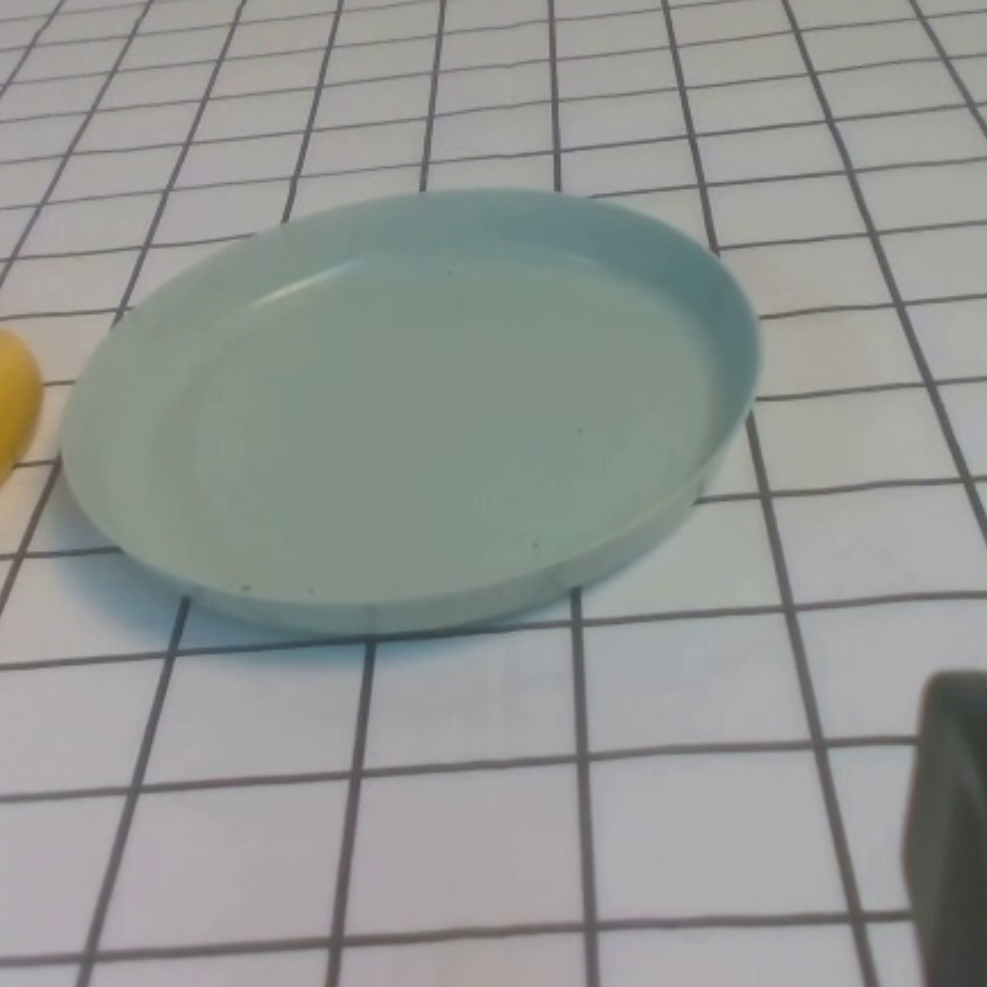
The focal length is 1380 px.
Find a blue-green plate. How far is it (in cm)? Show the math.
Location: (406, 413)
Edges: (69, 478), (757, 349)
Size in pixels = √((757 - 69)² + (478 - 349)²) = 700 px
Actual size ≈ 18.6 cm
Depth = focal length · actual size / size in pixels = 1380 · 18.6 / 700 = 36.7 cm
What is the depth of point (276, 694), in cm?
31.9
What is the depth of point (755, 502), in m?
0.346
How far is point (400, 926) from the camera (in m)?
0.268
